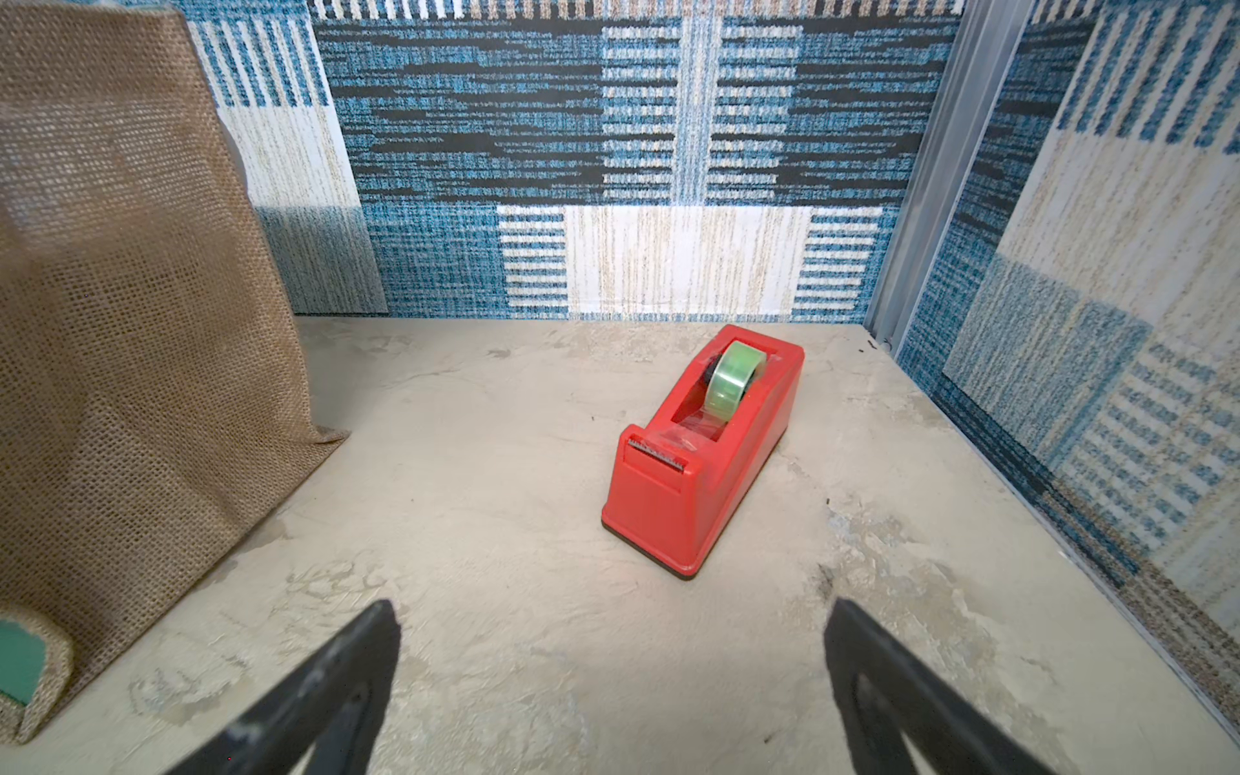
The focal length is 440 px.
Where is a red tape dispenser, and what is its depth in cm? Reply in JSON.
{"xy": [691, 461], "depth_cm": 20.6}
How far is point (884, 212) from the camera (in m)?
0.438
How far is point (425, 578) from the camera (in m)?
0.232
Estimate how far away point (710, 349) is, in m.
0.288
